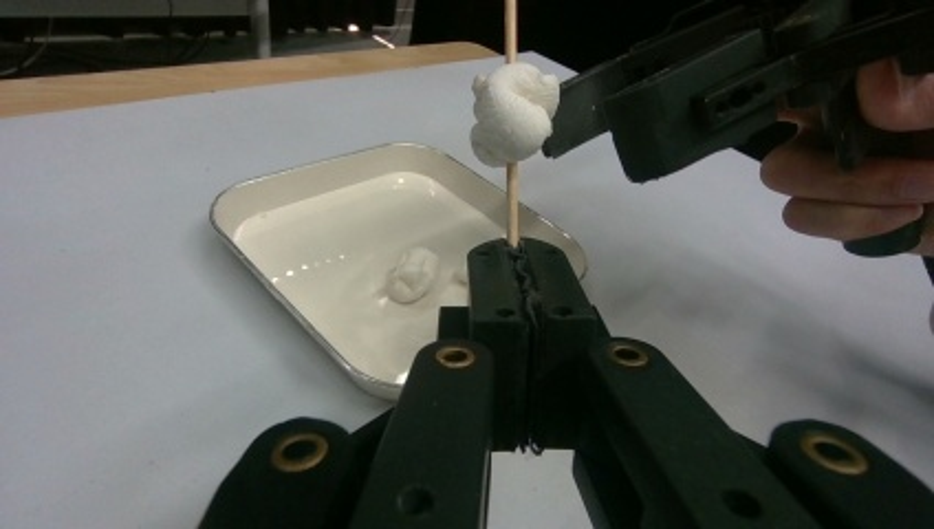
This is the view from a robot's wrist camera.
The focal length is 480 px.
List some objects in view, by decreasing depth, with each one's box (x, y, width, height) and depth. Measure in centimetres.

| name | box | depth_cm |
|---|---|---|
| white metal tray | [211, 143, 375, 256] | 25.1 |
| white lump | [385, 247, 53, 57] | 22.3 |

